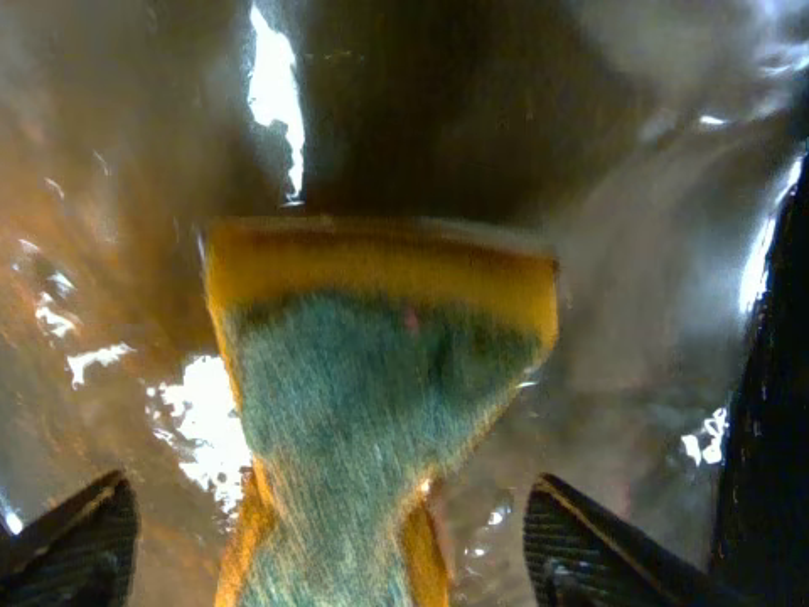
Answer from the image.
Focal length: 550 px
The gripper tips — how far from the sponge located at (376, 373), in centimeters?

3.0 centimeters

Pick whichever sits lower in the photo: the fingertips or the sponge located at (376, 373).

the fingertips

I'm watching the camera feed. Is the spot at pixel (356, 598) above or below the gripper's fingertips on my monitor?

below

